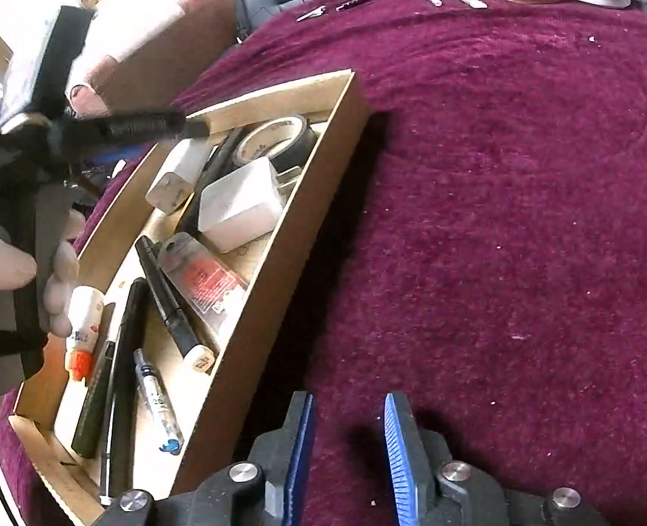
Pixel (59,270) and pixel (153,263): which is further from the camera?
Pixel (153,263).
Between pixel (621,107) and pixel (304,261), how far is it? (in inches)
8.5 inches.
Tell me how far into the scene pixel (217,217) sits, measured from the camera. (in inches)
7.9 inches.
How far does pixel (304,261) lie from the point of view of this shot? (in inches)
7.0 inches.
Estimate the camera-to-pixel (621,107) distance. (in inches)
6.2 inches.
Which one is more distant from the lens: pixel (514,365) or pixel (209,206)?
Pixel (209,206).
